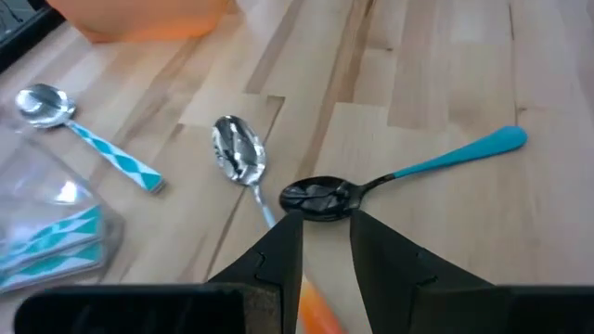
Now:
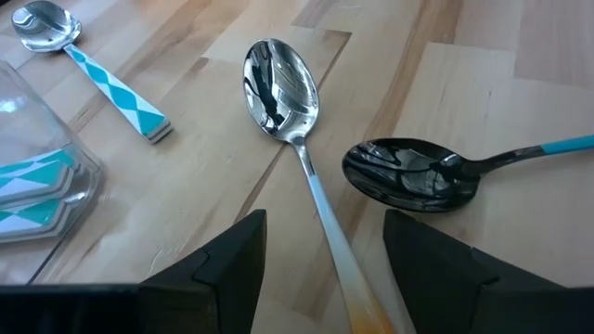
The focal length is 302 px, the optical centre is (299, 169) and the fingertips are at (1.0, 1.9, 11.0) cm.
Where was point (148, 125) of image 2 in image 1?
[150, 183]
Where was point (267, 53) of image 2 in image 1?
[229, 130]
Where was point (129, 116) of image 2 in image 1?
[135, 178]
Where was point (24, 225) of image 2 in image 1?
[82, 262]
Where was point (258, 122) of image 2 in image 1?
[227, 176]
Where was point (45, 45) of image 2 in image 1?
[48, 123]
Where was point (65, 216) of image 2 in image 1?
[106, 253]
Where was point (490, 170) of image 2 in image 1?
[366, 190]
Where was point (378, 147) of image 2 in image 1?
[293, 187]
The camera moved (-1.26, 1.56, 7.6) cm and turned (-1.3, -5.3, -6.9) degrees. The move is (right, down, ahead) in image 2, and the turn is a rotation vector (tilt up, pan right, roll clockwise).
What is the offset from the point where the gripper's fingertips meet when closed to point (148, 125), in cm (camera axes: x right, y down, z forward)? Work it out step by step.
Same point in image 1: (150, 183)
Lens distortion: small
Corrected for the turn = (150, 183) rotated by (1.3, 5.3, 6.9) degrees = (183, 160)
Parallax in x = 183 - 148 = 35 px
Pixels from centre = 183 - 299 = -116 px
Depth = (focal length * move right - pixels from centre * move ahead) / parallax = (302 * (-1.26) - (-116) * 7.6) / 35 = (-380.52 - (-881.6)) / 35 = 501.08 / 35 = 14.3 cm
Right of the camera = (x - centre x) * depth / focal length = (148 - 299) * 14.3 / 302 = -7.2 cm
Down from the camera = (y - centre y) * depth / focal length = (125 - 169) * 14.3 / 302 = -2.1 cm
Offset = (right, down, depth) - fingertips = (-7.2, -2.1, 14.3) - (1.0, 1.9, 11.0) = (-8.2, -4.0, 3.3) cm
Between the fingers? no
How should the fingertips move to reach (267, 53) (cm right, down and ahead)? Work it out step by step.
Same point in image 1: (229, 130)
Lens distortion: small
Corrected for the turn = (229, 130) rotated by (1.3, 5.3, 6.9) degrees = (263, 117)
Parallax in y = 117 - 53 = 64 px
Pixels from centre = 117 - 169 = -52 px
Depth = (focal length * move down - pixels from centre * move ahead) / parallax = (302 * 1.56 - (-52) * 7.6) / 64 = (471.12 - (-395.2)) / 64 = 866.32 / 64 = 13.5 cm
Right of the camera = (x - centre x) * depth / focal length = (267 - 299) * 13.5 / 302 = -1.4 cm
Down from the camera = (y - centre y) * depth / focal length = (53 - 169) * 13.5 / 302 = -5.2 cm
Offset = (right, down, depth) - fingertips = (-1.4, -5.2, 13.5) - (1.0, 1.9, 11.0) = (-2.4, -7.1, 2.5) cm
Between the fingers? no
